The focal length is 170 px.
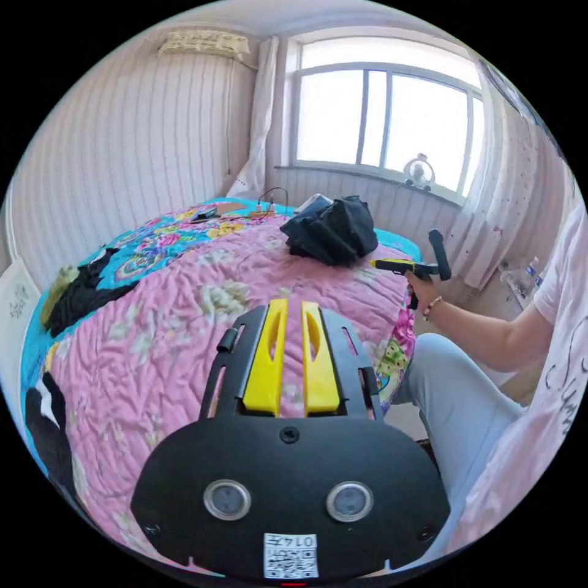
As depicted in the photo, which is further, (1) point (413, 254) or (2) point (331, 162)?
(2) point (331, 162)

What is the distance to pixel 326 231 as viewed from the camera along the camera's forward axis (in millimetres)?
766

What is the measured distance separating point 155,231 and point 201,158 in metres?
1.388

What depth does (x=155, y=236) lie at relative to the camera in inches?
47.98

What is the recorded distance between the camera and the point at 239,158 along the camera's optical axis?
7.085 ft

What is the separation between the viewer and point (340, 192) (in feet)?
6.738

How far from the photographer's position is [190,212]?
168.4 centimetres

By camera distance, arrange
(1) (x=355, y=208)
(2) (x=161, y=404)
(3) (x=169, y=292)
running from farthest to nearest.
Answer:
(1) (x=355, y=208) > (3) (x=169, y=292) > (2) (x=161, y=404)

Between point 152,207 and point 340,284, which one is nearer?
point 340,284

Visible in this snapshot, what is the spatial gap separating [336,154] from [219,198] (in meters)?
1.837

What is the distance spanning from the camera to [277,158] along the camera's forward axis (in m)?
2.182

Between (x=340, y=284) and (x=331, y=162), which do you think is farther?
(x=331, y=162)

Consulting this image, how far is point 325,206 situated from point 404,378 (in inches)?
37.15

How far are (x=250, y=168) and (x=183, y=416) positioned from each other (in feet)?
9.903

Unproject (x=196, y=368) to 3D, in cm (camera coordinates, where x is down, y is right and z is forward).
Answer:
(20.8, -30.5, 45.1)

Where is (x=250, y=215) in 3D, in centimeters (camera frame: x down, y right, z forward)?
(-81.8, -44.5, 151.8)

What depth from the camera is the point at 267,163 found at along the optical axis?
2.284 metres

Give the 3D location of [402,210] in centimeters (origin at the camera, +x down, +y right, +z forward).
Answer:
(-110.2, 129.7, 172.3)

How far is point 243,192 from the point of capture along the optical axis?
2.285 m

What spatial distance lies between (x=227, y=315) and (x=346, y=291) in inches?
19.43

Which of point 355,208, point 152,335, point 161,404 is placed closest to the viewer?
point 161,404

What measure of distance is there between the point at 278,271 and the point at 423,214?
1.979 m

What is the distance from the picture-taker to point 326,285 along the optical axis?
745 millimetres
